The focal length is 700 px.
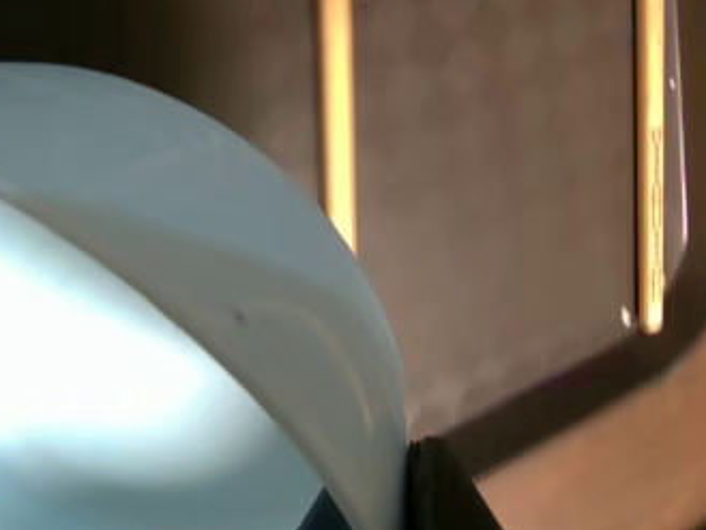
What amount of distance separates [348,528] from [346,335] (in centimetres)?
3.1

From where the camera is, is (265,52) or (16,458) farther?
(265,52)

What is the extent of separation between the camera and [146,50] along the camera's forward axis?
155 mm

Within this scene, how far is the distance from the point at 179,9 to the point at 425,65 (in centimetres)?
6.4

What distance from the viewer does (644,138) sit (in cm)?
21.3

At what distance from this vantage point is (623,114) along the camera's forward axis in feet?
0.69

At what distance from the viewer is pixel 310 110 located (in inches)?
6.83

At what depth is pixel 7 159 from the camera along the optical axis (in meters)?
0.07

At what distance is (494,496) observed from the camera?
249 mm

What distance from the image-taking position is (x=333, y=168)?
0.593ft

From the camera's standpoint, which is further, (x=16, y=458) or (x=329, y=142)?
(x=329, y=142)

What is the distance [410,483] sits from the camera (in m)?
0.08

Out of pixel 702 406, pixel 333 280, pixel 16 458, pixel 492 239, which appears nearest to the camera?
pixel 333 280

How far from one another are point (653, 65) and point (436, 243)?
0.09m

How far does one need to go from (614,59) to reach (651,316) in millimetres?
92

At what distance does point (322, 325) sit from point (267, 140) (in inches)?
3.66

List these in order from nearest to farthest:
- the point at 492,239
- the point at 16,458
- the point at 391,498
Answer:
the point at 391,498 < the point at 16,458 < the point at 492,239

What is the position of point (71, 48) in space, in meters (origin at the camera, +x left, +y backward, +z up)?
(0.060, -0.149, 0.046)

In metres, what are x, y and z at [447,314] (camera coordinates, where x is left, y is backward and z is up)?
(-0.029, -0.212, -0.015)

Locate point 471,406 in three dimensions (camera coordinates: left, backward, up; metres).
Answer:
(-0.039, -0.229, -0.046)

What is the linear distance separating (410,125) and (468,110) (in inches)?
0.70

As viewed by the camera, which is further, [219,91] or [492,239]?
[492,239]

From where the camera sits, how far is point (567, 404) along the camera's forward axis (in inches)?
9.39
